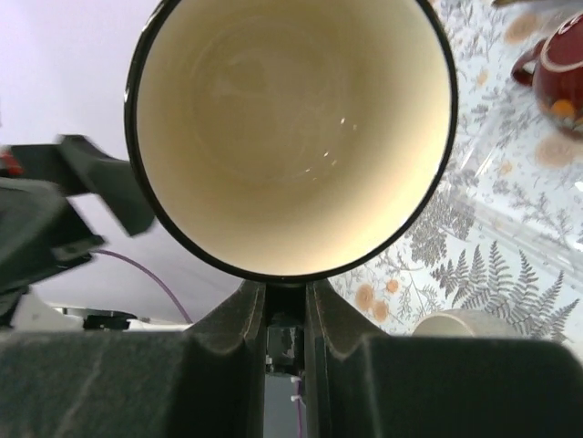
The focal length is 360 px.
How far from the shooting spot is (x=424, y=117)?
4.32 inches

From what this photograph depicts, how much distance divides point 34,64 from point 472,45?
2.142 feet

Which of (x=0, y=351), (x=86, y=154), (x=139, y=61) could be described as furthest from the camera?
(x=86, y=154)

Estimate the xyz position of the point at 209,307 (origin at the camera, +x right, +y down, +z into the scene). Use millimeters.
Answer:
(-189, 193, 824)

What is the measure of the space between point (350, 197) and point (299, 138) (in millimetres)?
30

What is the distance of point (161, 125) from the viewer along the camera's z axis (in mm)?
101

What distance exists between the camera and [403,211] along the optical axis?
117 millimetres

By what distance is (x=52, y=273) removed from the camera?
0.739 ft

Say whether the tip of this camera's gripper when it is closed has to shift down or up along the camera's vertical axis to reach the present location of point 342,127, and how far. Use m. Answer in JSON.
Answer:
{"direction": "up", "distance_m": 0.055}

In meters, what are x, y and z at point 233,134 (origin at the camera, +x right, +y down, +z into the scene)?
(-0.021, -0.032, 0.131)

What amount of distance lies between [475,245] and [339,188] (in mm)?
337

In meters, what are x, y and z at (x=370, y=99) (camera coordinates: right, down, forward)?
(0.027, -0.043, 0.124)

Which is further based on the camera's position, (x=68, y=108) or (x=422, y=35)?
(x=68, y=108)

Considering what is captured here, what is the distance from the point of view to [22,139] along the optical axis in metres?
0.58

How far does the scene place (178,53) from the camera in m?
0.10

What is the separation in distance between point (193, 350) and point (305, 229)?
9.1 centimetres

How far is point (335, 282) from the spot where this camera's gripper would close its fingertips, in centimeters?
46.9

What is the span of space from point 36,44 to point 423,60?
0.65 m

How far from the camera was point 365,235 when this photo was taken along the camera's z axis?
121mm

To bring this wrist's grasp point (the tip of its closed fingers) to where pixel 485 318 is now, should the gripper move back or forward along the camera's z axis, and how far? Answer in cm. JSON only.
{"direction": "forward", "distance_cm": 16.9}

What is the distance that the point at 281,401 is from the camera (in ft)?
2.10

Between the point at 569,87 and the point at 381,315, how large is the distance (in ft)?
1.10

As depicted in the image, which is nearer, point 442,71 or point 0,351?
point 0,351

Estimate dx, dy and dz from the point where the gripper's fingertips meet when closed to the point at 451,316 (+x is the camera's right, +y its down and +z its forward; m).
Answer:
(0.142, 0.063, 0.165)

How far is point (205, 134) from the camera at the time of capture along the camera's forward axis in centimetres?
12.5

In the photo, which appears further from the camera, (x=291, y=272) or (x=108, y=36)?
(x=108, y=36)

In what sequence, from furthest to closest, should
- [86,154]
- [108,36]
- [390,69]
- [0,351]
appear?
[108,36] → [86,154] → [390,69] → [0,351]
